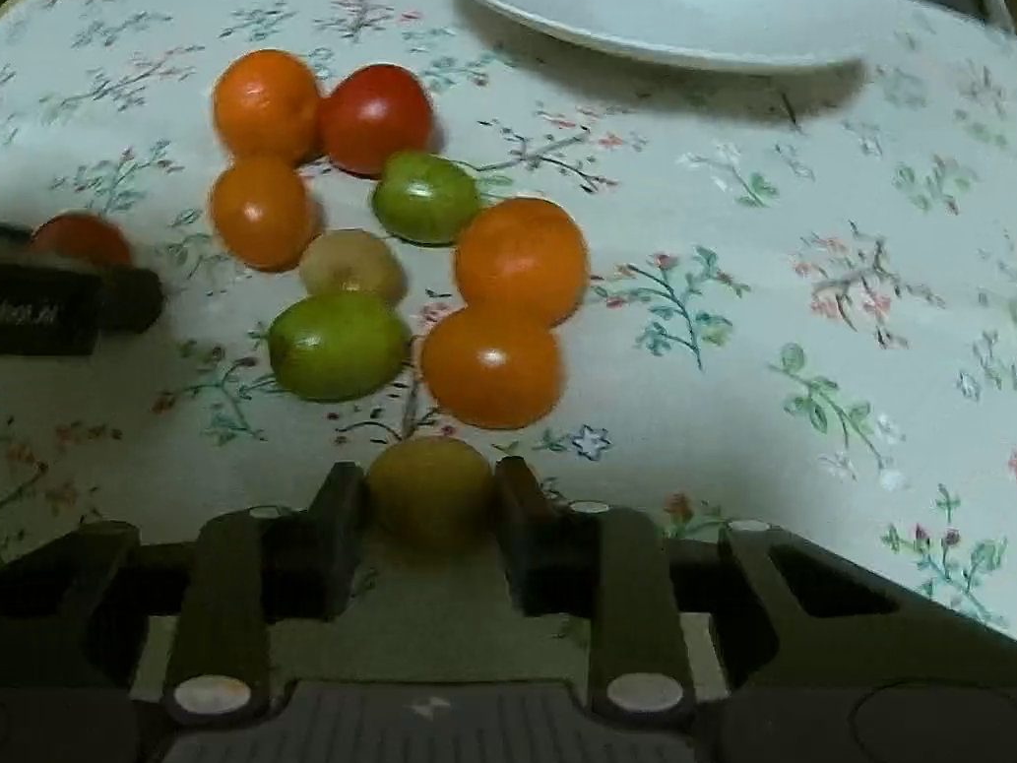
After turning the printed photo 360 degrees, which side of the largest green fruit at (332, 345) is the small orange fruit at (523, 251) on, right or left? right
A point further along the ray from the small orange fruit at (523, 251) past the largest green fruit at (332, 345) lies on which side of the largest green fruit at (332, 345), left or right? left
